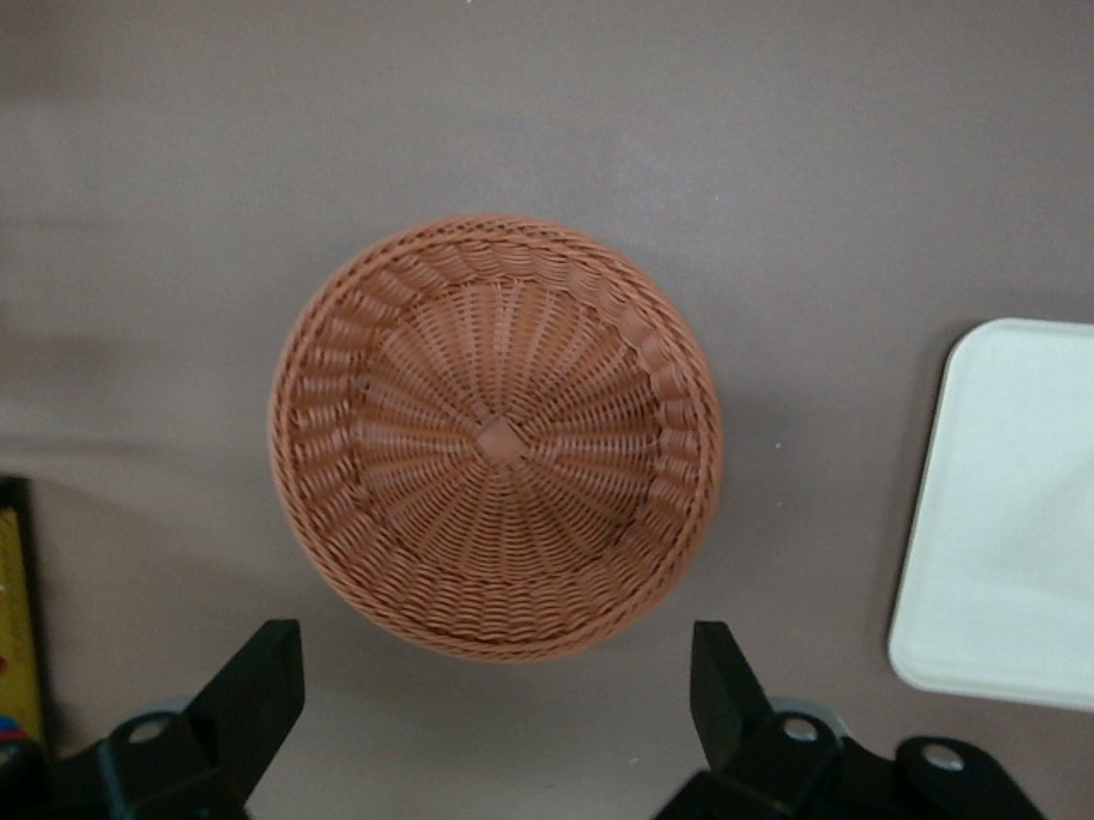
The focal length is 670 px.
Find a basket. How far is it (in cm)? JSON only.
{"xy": [308, 426], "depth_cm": 44.9}
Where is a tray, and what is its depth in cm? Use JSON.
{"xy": [1007, 528], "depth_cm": 45.4}
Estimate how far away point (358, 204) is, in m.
0.456
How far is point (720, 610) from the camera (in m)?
0.490
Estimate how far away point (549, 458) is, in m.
0.463
